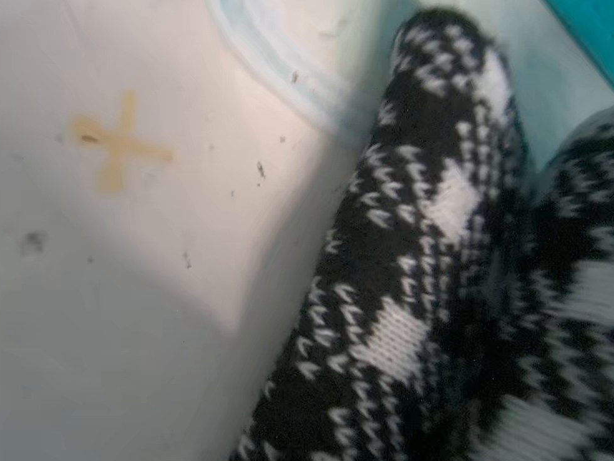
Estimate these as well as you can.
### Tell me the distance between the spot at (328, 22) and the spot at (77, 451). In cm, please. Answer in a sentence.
A straight line from the spot at (328, 22) to the spot at (77, 451) would be 12cm long.

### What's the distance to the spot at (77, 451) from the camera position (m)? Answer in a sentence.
Measured from the camera, the spot at (77, 451) is 0.09m away.

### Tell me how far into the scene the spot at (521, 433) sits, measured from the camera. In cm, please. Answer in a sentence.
The spot at (521, 433) sits 9cm from the camera.

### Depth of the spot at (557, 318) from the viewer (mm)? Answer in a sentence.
Relative to the camera, the spot at (557, 318) sits at a depth of 98mm.

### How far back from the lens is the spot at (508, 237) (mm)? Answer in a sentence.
The camera is separated from the spot at (508, 237) by 124mm.

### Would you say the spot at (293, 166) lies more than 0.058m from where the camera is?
yep

